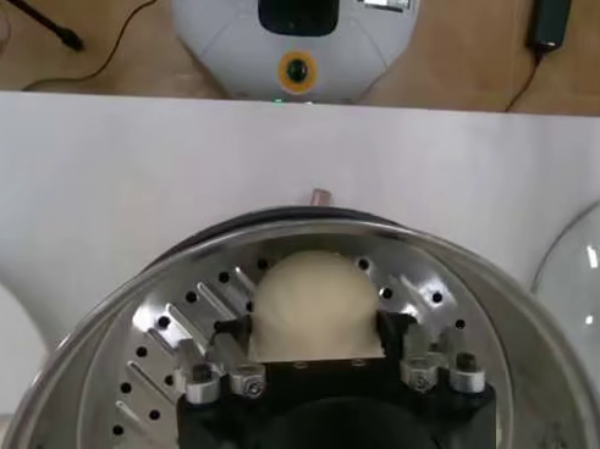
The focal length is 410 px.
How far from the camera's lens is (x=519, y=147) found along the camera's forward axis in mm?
409

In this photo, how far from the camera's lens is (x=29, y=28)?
1058 millimetres

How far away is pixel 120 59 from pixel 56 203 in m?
0.875

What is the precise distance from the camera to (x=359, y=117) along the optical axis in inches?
15.35

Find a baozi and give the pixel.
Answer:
[313, 303]

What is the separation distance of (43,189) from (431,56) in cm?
112.1

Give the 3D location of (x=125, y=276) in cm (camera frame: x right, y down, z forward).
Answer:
(-17.2, 5.1, 39.5)

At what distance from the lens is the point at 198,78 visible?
3.675ft

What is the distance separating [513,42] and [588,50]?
0.244 metres

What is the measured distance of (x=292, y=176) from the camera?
0.390 metres

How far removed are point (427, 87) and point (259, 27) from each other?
562 mm

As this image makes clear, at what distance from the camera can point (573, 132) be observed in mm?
415

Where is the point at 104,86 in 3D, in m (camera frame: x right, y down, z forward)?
(-0.532, -0.376, 1.093)

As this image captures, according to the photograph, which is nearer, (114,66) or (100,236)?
(100,236)

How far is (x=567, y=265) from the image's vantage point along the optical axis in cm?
40.4

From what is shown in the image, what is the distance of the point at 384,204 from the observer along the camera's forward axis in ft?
1.310

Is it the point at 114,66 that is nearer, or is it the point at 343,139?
the point at 343,139

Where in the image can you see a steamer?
(474,305)

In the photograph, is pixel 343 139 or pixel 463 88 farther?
pixel 463 88
